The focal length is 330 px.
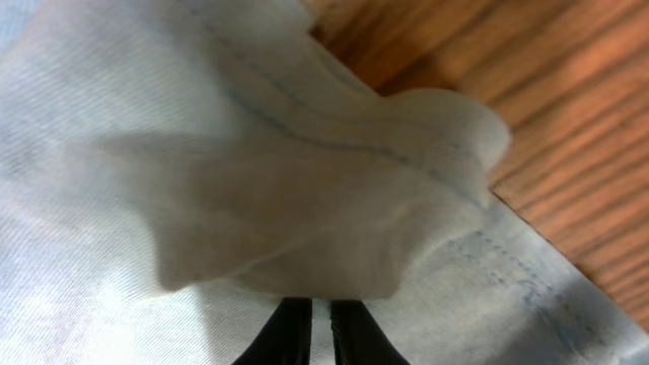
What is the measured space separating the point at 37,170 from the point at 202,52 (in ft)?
0.138

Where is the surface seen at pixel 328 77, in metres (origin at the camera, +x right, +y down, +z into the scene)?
(0.001, -0.022, 0.070)

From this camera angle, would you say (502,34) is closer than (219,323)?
Yes

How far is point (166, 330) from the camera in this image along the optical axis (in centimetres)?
9.6

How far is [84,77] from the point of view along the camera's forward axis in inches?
2.44

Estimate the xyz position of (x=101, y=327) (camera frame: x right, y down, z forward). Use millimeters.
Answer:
(-64, 43, 95)

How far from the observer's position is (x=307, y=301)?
0.087 metres

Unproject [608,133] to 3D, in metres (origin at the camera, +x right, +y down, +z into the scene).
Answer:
(0.065, -0.011, 0.074)

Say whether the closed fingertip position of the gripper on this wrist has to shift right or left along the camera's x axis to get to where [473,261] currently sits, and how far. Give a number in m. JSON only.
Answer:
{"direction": "right", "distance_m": 0.040}

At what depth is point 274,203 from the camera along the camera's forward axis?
73 mm

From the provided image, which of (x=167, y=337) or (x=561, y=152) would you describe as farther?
(x=167, y=337)

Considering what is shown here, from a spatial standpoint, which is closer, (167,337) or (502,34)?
(502,34)

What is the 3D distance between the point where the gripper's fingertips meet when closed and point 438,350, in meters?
0.038

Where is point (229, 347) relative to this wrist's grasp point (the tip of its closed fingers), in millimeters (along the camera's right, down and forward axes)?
(-28, 16, 5)

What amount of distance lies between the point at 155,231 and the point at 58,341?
5.1cm

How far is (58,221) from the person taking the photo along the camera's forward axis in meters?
0.073

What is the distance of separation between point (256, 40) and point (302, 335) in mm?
67

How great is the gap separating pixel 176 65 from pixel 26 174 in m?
0.039

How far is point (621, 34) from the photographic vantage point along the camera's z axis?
0.218 ft

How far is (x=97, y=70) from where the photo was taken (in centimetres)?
6.2

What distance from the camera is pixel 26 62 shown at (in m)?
0.060

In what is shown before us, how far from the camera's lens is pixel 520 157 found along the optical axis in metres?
0.077

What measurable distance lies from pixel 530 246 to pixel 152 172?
94 mm

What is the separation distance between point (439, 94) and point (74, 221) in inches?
3.40
